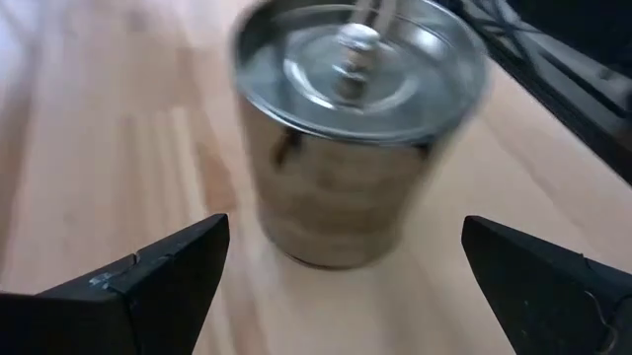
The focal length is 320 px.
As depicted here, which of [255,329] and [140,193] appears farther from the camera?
[140,193]

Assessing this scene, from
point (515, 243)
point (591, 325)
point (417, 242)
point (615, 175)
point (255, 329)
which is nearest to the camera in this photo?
point (591, 325)

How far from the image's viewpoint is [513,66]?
26.2cm

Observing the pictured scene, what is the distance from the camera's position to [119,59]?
23.8 cm

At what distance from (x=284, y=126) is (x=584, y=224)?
186mm

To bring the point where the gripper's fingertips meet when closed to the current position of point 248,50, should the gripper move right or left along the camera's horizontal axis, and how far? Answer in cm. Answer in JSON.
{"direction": "left", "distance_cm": 3.2}

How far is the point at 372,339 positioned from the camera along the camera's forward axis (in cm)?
13.4

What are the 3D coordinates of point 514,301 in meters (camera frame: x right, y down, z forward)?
(0.051, 0.032, 0.083)

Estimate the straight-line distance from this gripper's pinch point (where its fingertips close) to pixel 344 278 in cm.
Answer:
4.8

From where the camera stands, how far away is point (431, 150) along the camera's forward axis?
0.091m

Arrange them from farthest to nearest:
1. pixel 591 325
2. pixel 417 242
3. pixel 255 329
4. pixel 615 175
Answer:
pixel 615 175, pixel 417 242, pixel 255 329, pixel 591 325

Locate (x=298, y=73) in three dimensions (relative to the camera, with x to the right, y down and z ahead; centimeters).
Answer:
(-0.6, -3.2, 9.7)

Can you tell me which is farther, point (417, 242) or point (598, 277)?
point (417, 242)

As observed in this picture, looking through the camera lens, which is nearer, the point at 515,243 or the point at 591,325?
the point at 591,325

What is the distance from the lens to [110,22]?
26.8cm

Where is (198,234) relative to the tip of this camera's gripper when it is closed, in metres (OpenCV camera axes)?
(-0.043, -0.004, -0.022)

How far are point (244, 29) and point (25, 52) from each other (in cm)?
23.7

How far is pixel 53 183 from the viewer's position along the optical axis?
171 mm

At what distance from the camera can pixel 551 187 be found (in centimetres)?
19.0

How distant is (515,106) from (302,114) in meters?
0.214

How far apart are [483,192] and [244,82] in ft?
0.503

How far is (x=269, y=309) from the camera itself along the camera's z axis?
0.139 metres

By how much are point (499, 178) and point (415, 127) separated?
0.136 metres

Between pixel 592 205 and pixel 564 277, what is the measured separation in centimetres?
15.7

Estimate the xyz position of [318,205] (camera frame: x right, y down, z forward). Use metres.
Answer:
(0.000, 0.008, 0.103)

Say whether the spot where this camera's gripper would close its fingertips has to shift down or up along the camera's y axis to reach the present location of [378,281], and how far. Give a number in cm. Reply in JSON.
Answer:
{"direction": "down", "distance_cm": 2.8}

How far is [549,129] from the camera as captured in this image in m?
0.220
